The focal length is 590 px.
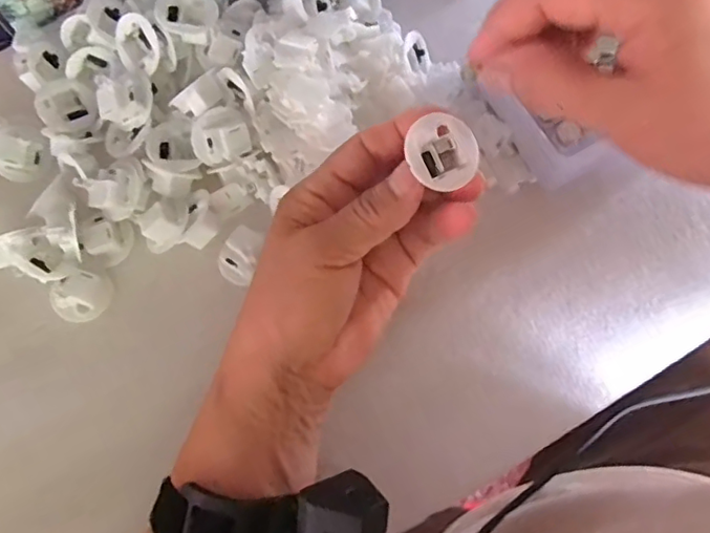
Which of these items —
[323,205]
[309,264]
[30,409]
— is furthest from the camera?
[30,409]

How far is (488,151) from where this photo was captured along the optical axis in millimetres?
334

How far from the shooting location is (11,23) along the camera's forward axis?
0.371 meters

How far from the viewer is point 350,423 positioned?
0.303 m

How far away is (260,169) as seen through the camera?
1.059 feet

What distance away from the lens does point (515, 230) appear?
1.062 feet

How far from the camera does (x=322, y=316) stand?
0.250 m

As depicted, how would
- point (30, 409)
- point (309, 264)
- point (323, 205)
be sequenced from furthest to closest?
point (30, 409), point (323, 205), point (309, 264)

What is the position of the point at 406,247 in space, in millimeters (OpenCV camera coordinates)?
(24, -9, 279)

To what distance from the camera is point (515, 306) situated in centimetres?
31.2

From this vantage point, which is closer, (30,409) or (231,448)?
(231,448)

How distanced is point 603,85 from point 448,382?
16.7 cm

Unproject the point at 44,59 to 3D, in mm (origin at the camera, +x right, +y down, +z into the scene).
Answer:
(-188, -125, 355)

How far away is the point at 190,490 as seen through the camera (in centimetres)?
24.6

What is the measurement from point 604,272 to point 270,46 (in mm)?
216

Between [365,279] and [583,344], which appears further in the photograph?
[583,344]

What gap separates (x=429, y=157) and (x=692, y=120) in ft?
0.314

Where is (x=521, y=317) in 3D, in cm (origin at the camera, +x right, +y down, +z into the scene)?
(8.8, 2.7, 31.1)

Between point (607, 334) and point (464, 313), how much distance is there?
0.077 m

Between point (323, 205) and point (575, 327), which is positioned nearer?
point (323, 205)

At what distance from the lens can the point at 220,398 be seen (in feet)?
0.836

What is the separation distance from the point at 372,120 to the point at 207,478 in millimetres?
203

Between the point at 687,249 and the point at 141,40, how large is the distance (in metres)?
0.318
